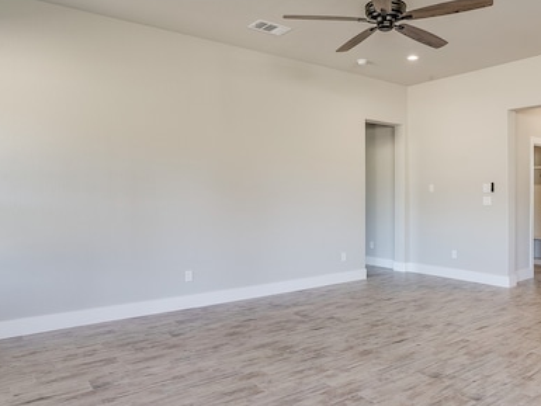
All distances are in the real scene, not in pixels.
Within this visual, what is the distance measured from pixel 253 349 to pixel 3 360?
6.47 feet

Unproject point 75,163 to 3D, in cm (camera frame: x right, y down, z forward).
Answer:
(-190, -39, 442)

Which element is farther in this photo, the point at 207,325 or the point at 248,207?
the point at 248,207

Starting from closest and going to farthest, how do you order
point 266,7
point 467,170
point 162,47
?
point 266,7, point 162,47, point 467,170

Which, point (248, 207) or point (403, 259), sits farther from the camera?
point (403, 259)

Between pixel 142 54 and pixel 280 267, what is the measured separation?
3.05m

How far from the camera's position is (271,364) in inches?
130

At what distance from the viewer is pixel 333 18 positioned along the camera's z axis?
10.7 ft

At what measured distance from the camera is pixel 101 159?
4.53 m

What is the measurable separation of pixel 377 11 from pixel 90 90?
2.95 m

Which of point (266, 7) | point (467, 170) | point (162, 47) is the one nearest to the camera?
point (266, 7)

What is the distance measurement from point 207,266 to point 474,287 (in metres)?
3.70

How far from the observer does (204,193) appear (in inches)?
200

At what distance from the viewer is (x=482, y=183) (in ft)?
19.2

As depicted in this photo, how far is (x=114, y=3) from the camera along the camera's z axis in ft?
13.8

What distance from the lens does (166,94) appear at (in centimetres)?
486

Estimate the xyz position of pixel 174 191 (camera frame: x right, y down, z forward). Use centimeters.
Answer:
(-105, -13, 490)

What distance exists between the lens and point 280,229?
561 centimetres

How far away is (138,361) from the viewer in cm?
349

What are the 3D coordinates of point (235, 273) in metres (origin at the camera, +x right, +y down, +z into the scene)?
(-0.41, 0.88, 5.30)

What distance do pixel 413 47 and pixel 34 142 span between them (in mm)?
4231

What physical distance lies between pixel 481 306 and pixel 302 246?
7.93ft
